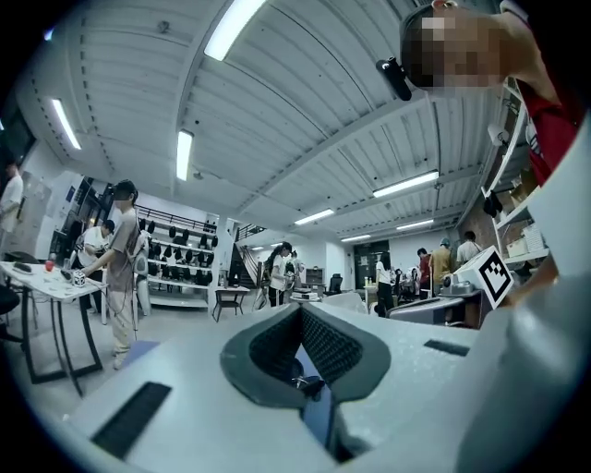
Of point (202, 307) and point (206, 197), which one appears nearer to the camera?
point (202, 307)

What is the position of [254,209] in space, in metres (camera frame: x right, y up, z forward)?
(-1.280, 0.783, 4.087)

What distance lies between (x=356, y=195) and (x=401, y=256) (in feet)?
11.929

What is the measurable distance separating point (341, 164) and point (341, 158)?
0.161m

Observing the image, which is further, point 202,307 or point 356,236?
point 356,236

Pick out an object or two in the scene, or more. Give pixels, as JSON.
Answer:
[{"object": "table", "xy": [42, 276]}]

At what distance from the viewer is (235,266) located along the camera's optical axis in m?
4.810

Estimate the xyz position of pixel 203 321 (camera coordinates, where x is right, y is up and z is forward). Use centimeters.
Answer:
(-173.1, -162.1, 206.4)

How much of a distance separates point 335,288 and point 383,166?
417.8 centimetres

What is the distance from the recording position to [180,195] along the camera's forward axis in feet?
10.345

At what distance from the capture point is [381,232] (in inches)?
189.74

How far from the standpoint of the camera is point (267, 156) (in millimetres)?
2196

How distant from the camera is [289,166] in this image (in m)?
2.392

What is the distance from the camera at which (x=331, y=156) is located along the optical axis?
7.042ft

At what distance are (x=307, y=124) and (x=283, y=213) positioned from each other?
2911mm

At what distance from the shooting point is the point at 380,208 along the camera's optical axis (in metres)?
3.685

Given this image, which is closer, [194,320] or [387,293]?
[194,320]

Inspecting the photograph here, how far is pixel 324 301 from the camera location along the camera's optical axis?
0.912m
